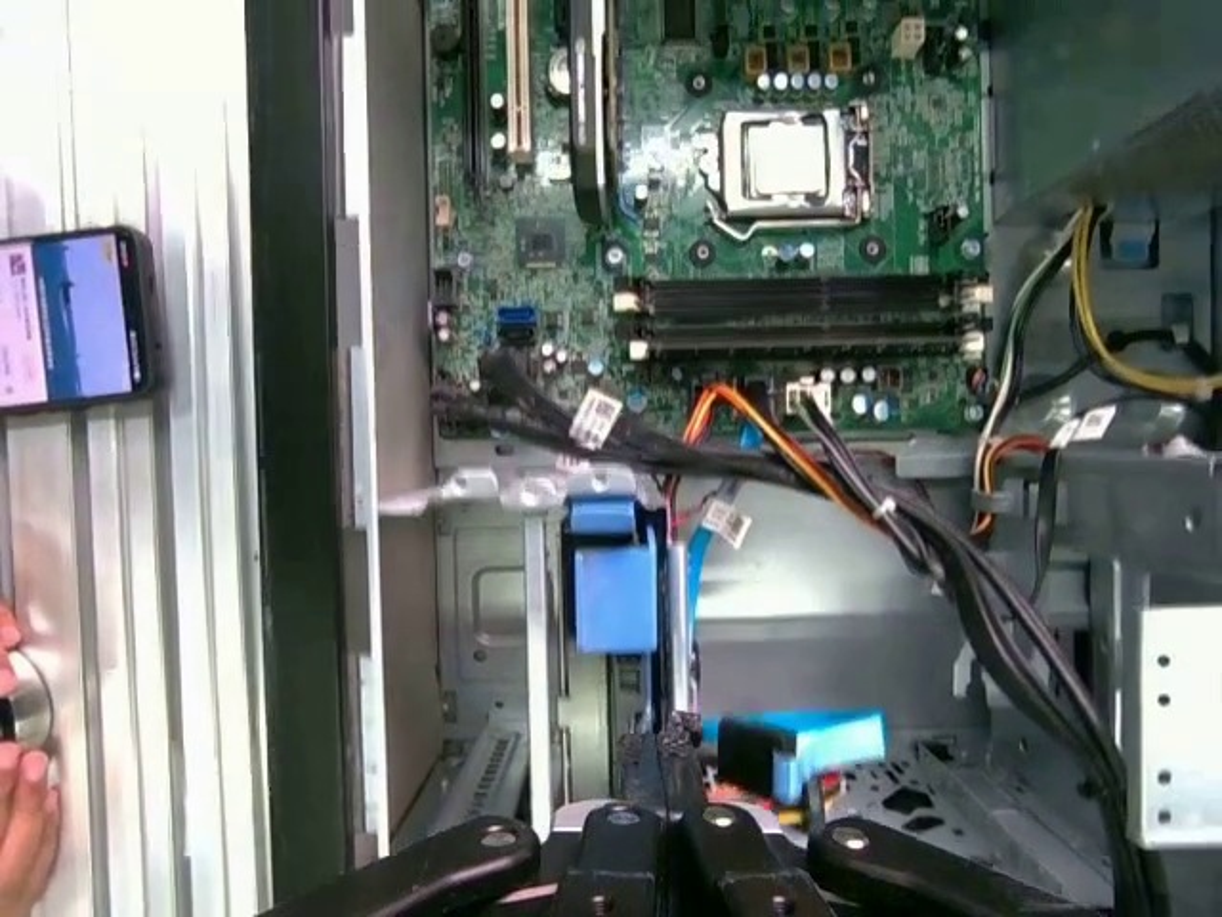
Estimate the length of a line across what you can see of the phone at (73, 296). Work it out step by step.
Actual span ~ 7.9 cm
Endpoints: (69, 231), (82, 404)
Span in pixels = sqrt((82 - 69)**2 + (404 - 231)**2) = 173 px
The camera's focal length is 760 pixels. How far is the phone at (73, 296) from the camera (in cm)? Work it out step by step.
Distance from the camera = focal length * actual span / span in pixels = 760 * 7.9 / 173 = 34.7 cm
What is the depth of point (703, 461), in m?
0.27
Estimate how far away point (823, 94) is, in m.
0.33
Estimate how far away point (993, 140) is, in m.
0.34
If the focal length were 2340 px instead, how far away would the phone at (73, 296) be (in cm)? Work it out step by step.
Distance from the camera = focal length * actual span / span in pixels = 2340 * 7.9 / 173 = 106.9 cm
